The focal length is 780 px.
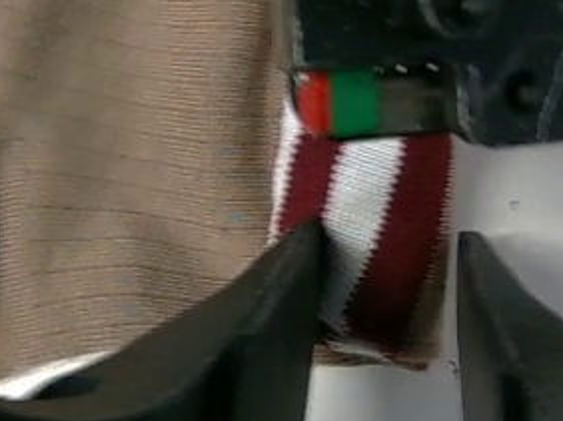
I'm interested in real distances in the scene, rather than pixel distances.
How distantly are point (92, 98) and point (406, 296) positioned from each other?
0.08 m

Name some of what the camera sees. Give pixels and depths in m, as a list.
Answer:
- light brown sock (46, 164): 0.177 m

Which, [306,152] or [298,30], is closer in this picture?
[298,30]

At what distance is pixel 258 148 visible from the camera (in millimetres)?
168

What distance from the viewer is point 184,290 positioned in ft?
0.57

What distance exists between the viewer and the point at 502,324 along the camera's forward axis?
3.66 inches

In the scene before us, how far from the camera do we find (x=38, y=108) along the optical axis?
0.18 m

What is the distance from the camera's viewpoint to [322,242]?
0.15 m

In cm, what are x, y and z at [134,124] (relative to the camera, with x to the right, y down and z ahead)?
(-3.1, -1.9, 17.4)

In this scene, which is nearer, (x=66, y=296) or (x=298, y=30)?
(x=298, y=30)

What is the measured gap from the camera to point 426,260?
0.507ft

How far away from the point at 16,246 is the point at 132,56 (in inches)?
1.87

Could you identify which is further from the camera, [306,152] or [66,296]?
[66,296]

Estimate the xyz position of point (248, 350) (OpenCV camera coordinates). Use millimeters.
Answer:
(-3, 16, 94)

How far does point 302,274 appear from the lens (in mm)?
130

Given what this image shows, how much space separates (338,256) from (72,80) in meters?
0.07

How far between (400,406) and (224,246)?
5.0cm

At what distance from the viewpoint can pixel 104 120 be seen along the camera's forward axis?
0.577 ft
